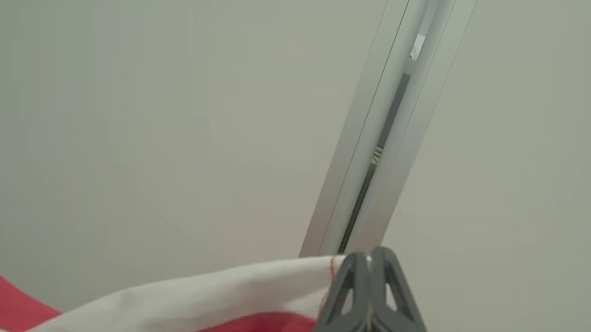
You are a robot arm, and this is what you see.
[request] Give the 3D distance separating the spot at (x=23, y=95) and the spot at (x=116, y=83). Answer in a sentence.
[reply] From the spot at (x=23, y=95) to the spot at (x=116, y=83) it is 5.2 inches.
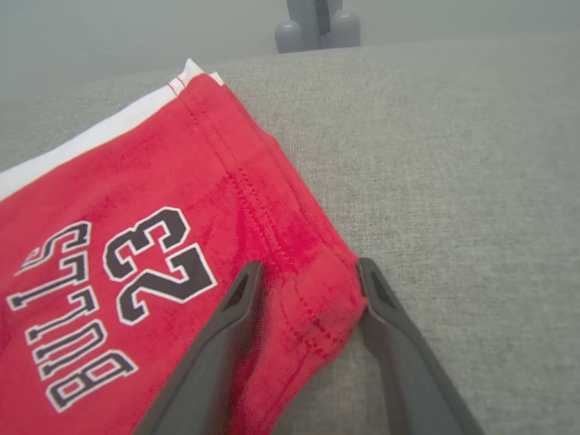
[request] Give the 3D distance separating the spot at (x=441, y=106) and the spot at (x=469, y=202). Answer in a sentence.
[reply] From the spot at (x=441, y=106) to the spot at (x=469, y=202) it is 1.6 inches.
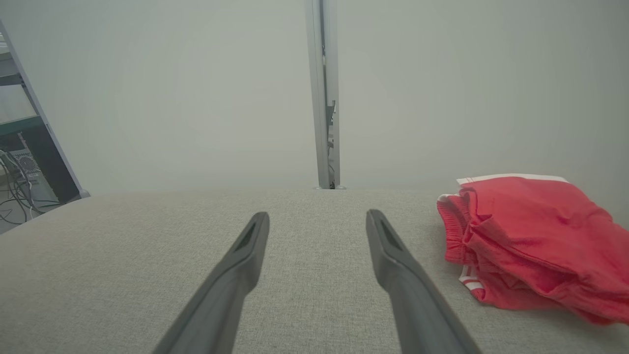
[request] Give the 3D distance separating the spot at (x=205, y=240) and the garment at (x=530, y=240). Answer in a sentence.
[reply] From the spot at (x=205, y=240) to the garment at (x=530, y=240) it is 14.4 inches.
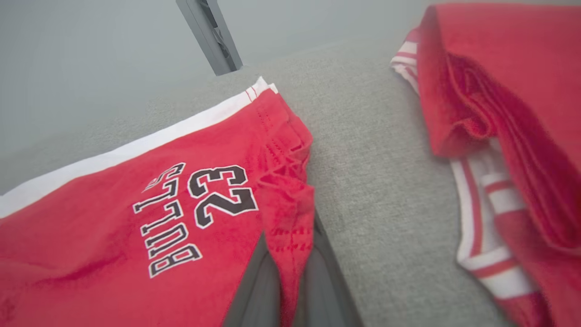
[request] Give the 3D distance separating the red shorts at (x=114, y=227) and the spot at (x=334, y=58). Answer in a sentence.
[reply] From the red shorts at (x=114, y=227) to the spot at (x=334, y=58) it is 8.5 inches.
